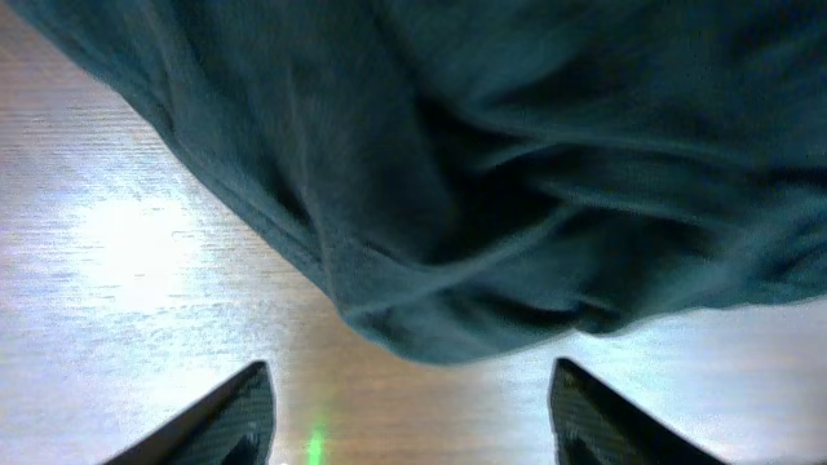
**Tell me whether the jaws would still fall short of the dark cloth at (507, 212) once pushed 2 centimetres along their axis.
(a) Yes
(b) No**
a

**From the wrist cam's point of view, where is the dark cloth relative to the gripper's aim, horizontally and vertically?
(a) 2.7 centimetres to the left and 2.6 centimetres up
(b) 2.7 centimetres to the right and 2.6 centimetres up
(c) 2.7 centimetres to the left and 2.6 centimetres down
(d) 2.7 centimetres to the right and 2.6 centimetres down**
b

